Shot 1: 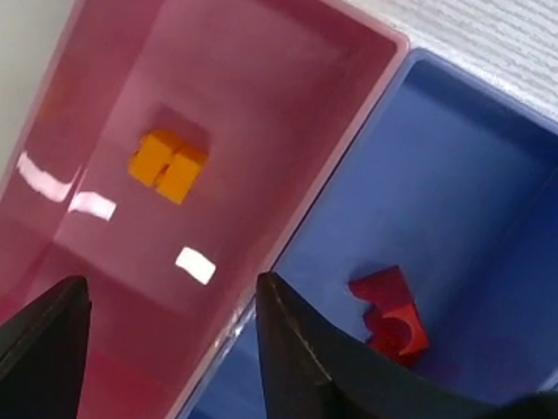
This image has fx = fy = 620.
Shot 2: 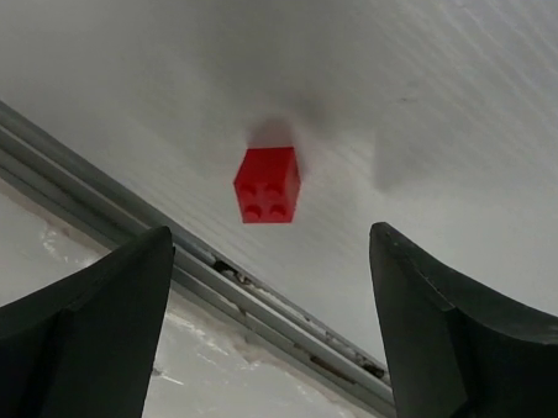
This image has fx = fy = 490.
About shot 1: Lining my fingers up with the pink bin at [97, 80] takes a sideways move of 2.4 centimetres to the left.
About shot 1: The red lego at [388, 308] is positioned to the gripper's right.
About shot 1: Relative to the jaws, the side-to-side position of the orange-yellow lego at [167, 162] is 0.3 centimetres to the left.
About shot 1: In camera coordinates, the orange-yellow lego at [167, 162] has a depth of 20.9 centimetres.
